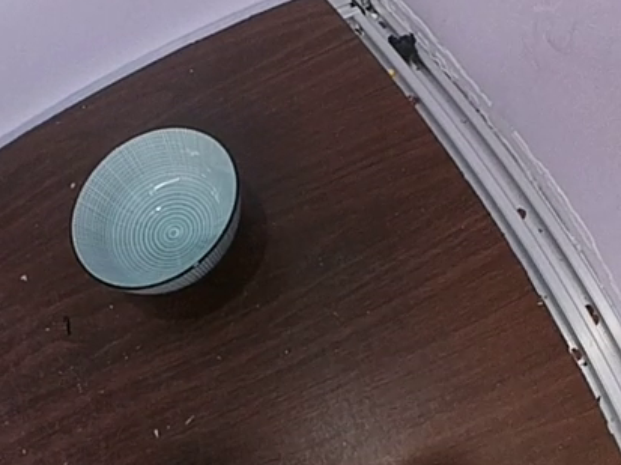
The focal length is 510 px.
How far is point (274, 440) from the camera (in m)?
0.284
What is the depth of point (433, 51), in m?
0.408
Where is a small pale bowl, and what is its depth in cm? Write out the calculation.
Location: (158, 208)
Endpoints: (95, 276), (223, 149)
Size in pixels = √((223 − 95)² + (276 − 149)²) = 180 px
Actual size ≈ 10.8 cm
Distance = focal length × actual size ÷ size in pixels = 510 × 10.8 ÷ 180 = 30.6 cm
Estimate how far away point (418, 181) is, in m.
0.327
